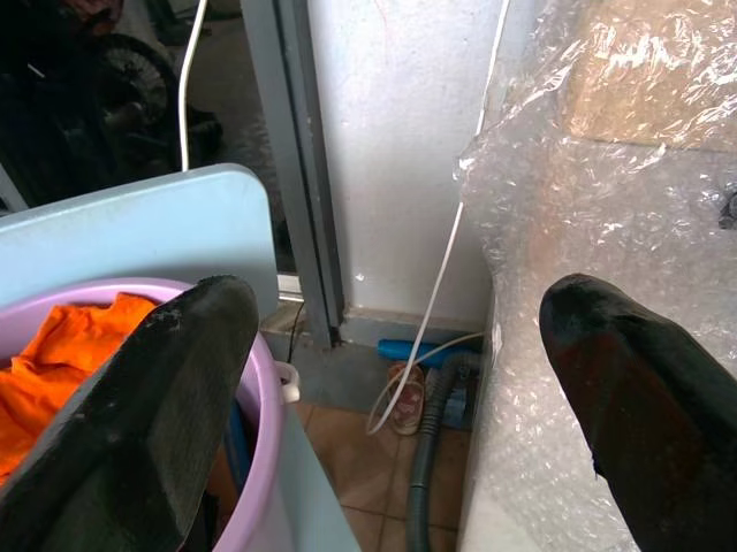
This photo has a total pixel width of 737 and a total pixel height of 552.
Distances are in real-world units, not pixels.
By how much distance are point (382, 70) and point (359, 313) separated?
1.733 ft

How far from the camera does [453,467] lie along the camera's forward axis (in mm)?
914

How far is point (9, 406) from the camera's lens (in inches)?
14.26

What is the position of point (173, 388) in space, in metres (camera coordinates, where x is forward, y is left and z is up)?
(0.063, 0.027, -0.016)

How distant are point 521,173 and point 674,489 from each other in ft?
0.540

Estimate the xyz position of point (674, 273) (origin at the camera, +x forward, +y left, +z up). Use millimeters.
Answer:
(195, -127, 0)

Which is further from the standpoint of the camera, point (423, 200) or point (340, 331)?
point (340, 331)

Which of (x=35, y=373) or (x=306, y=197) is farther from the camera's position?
(x=306, y=197)

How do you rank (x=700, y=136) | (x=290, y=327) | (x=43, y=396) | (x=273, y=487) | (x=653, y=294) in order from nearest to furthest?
(x=700, y=136) → (x=653, y=294) → (x=273, y=487) → (x=43, y=396) → (x=290, y=327)

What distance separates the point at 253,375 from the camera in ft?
1.116

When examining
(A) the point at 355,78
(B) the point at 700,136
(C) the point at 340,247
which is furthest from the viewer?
(C) the point at 340,247

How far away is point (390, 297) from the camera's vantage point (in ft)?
3.415

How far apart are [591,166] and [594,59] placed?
0.132 ft

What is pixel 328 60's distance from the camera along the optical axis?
0.755 meters

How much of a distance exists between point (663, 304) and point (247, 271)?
41.4 centimetres

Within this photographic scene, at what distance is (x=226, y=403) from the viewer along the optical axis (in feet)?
0.279

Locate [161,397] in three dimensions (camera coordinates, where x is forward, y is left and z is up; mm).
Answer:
(61, 28, -16)

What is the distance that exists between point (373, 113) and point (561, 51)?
25.74 inches

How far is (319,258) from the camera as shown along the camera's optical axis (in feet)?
3.148

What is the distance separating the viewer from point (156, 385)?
6.2 centimetres

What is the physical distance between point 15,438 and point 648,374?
0.415 meters

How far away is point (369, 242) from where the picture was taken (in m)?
0.961

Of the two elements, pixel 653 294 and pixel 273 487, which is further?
pixel 273 487
